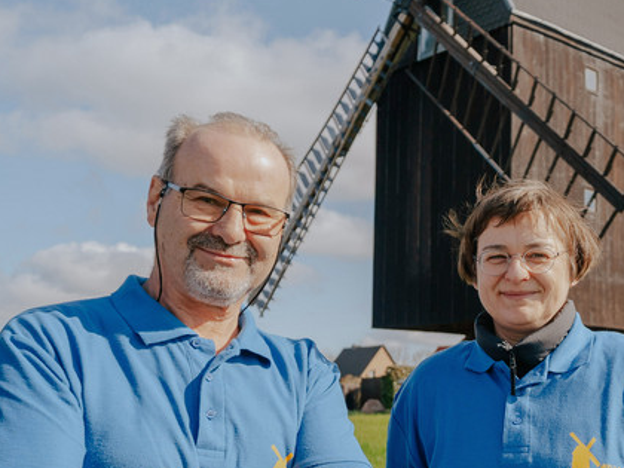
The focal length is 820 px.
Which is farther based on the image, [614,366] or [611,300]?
[611,300]

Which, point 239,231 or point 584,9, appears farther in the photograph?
point 584,9

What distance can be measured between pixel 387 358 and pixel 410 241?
123 feet

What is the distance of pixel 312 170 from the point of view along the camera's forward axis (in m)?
19.4

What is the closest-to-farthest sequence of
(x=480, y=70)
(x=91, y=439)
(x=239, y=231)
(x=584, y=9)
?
1. (x=91, y=439)
2. (x=239, y=231)
3. (x=480, y=70)
4. (x=584, y=9)

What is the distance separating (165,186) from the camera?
2628mm

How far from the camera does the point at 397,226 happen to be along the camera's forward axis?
1838cm

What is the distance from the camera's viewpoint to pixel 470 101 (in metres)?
16.6

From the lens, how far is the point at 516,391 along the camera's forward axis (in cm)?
246

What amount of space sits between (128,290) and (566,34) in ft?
52.8

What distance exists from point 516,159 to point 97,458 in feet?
47.0

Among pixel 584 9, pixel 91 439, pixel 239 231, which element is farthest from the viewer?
pixel 584 9

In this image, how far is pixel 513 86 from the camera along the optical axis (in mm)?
15755

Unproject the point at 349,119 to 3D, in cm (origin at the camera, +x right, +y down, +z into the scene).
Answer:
(89, -263, 1887)

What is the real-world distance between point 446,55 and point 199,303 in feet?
50.9

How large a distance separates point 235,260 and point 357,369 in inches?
2010

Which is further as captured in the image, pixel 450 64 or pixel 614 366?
pixel 450 64

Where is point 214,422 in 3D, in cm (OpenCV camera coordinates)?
(-27, 52, 226)

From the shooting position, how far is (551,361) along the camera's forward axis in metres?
2.48

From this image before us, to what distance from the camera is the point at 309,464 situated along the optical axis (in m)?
2.45

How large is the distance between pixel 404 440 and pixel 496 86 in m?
13.3

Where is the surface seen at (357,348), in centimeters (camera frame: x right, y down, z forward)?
(315, 791, 5605)

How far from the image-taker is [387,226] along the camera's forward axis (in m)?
18.8
